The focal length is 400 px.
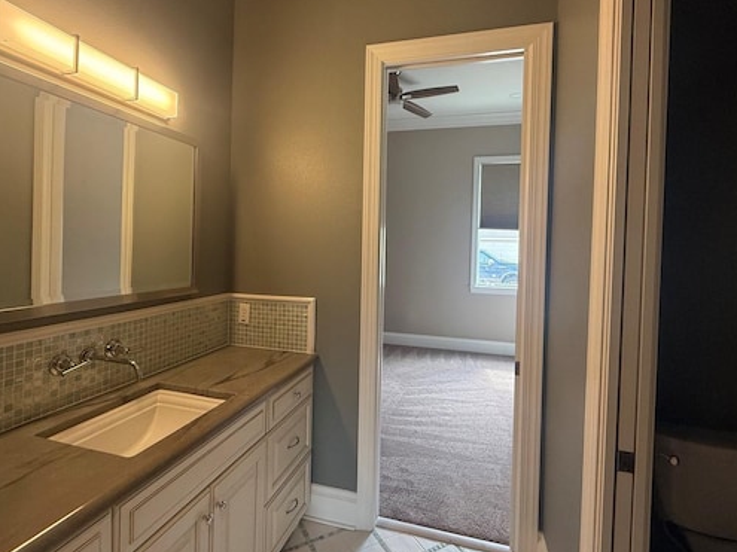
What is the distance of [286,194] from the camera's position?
6.85 ft

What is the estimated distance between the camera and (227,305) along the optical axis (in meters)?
2.18

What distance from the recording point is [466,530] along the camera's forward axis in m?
2.10

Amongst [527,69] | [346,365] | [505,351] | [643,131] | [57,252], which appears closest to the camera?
[643,131]

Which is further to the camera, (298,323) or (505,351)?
(505,351)

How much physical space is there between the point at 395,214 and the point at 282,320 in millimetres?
3580

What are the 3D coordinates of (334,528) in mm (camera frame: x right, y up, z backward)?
(-172, -1257, -2095)

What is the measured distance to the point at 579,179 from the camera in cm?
128

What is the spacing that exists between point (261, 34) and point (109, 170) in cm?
115

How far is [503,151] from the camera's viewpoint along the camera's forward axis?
4.90 meters

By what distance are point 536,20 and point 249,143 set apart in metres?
1.50

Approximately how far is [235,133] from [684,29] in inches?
79.7

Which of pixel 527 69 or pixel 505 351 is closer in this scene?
pixel 527 69

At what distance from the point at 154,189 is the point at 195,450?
1.10 m

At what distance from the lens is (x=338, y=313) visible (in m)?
2.05

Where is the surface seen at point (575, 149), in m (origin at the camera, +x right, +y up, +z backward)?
(0.71, 0.44, -1.35)

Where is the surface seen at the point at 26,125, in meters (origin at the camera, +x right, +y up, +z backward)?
(-1.04, 0.46, -1.19)

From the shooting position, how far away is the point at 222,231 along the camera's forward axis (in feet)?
7.02

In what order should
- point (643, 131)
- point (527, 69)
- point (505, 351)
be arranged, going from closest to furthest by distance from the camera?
1. point (643, 131)
2. point (527, 69)
3. point (505, 351)

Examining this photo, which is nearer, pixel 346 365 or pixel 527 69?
pixel 527 69

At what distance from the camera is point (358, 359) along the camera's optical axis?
2.04 m

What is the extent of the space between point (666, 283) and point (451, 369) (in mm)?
3173

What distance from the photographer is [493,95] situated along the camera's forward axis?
4210 mm
